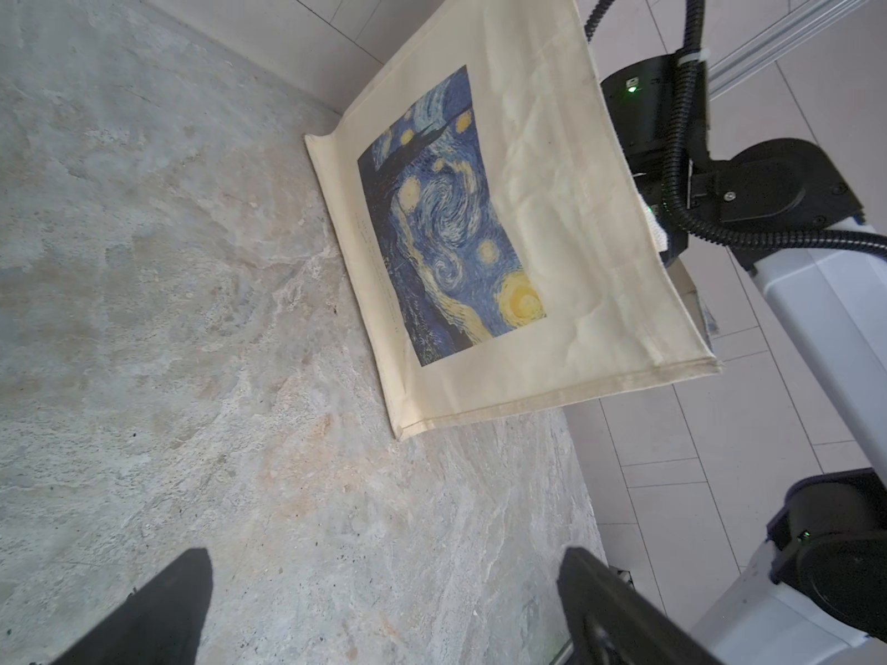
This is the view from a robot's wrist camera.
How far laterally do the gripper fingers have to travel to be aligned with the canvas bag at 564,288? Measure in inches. right by 5.0
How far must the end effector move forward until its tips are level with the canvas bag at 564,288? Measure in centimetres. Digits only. 19.5
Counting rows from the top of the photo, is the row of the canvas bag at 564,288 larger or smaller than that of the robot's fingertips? smaller
